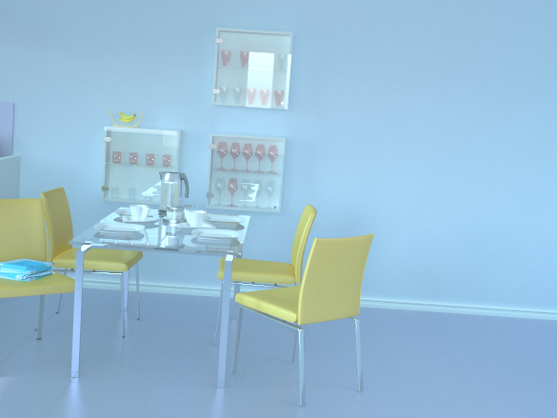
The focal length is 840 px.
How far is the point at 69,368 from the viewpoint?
12.2ft

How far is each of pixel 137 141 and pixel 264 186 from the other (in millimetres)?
801

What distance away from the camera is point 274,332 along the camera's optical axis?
179 inches

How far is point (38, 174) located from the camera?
5198mm

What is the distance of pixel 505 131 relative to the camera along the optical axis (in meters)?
5.16

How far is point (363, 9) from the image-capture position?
5070 mm

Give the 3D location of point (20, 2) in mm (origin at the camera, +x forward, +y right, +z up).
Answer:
(5068, -1563, 1252)

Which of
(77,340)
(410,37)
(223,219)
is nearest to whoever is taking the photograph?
(77,340)

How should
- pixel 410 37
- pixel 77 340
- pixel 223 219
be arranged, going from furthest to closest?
1. pixel 410 37
2. pixel 223 219
3. pixel 77 340

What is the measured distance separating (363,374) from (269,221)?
1526 mm

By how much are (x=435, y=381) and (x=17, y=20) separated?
3228 mm

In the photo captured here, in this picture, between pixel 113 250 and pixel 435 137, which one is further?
pixel 435 137

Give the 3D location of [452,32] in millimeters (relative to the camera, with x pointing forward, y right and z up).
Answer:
(5083, 1047, 1059)

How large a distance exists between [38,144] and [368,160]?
204cm

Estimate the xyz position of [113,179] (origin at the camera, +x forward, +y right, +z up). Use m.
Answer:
(5.04, -0.99, 0.18)

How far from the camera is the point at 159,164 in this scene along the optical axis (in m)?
5.03

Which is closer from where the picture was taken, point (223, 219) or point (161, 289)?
point (223, 219)

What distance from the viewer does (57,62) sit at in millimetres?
5109

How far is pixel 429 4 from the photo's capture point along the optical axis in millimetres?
5064

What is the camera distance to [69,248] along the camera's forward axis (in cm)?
455

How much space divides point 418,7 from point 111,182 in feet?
6.95

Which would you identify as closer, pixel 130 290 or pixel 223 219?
pixel 223 219

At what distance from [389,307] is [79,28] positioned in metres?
2.56
